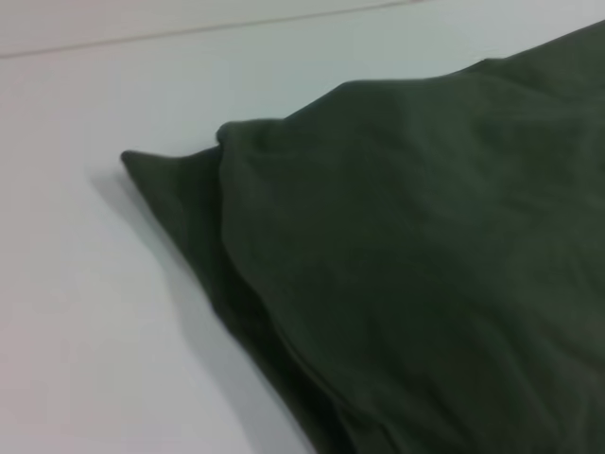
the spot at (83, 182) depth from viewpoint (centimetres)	27.2
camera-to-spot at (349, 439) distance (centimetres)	20.5
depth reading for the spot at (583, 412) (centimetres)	20.9
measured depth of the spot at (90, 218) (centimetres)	25.8
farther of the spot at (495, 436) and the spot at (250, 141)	spot at (250, 141)
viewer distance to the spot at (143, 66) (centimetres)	34.4
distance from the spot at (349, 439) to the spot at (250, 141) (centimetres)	14.8
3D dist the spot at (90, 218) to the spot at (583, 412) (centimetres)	21.3
